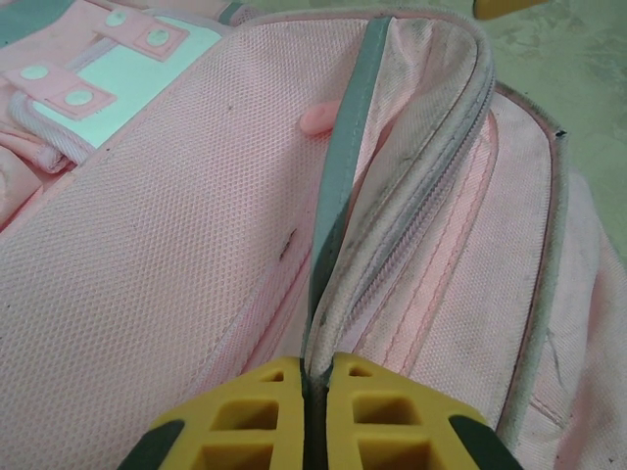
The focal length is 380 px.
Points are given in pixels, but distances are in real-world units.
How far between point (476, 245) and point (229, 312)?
0.079 m

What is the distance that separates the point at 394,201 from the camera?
8.8 cm

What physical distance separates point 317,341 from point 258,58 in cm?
14.0

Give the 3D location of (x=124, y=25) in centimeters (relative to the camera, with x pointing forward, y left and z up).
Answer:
(22.2, 10.9, 12.2)

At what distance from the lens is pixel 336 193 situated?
0.100 meters

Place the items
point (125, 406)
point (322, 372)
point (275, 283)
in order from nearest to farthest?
point (322, 372) < point (125, 406) < point (275, 283)

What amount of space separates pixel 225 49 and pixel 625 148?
321 mm

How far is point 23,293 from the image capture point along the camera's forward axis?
0.124 meters

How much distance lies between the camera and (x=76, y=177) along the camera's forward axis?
149 millimetres

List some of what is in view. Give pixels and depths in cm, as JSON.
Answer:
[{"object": "student bag", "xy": [147, 274], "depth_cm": 13.0}]

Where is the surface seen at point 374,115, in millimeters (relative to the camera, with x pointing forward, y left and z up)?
(115, -20, 35)

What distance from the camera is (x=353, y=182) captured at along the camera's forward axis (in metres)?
0.103

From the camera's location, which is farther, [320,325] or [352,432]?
[320,325]

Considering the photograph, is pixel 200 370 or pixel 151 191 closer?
pixel 200 370

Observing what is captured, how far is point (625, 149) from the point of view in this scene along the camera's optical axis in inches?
11.97

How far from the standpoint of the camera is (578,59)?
0.371 m

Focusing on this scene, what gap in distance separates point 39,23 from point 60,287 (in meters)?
0.211

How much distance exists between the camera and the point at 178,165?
0.495 feet
